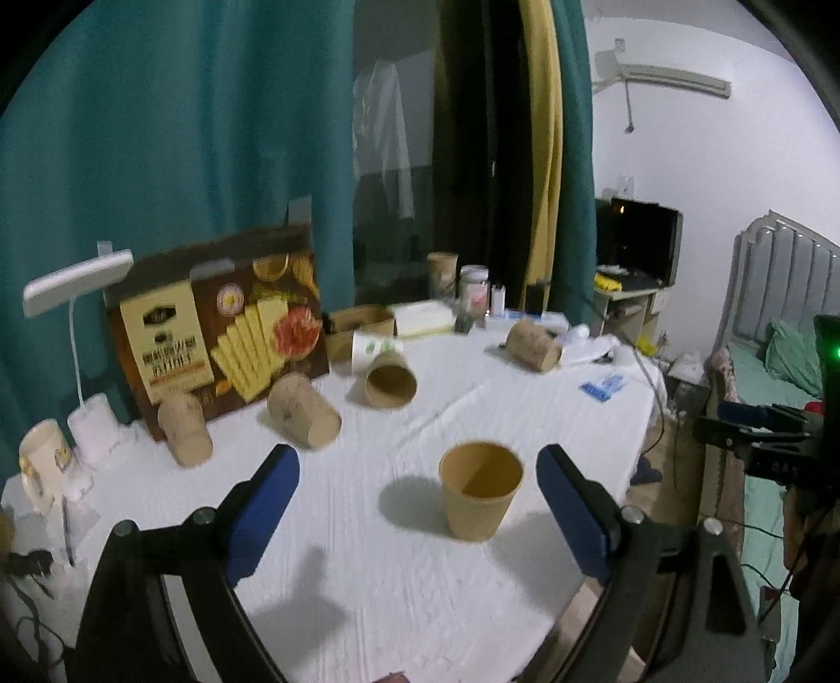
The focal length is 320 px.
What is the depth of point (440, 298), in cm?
76.6
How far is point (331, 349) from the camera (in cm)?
56.7
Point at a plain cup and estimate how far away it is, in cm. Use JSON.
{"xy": [179, 413], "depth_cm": 33.3}
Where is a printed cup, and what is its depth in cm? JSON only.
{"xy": [529, 342], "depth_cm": 52.5}
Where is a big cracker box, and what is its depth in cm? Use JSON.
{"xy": [211, 321], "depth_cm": 37.9}
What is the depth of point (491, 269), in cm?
122.9
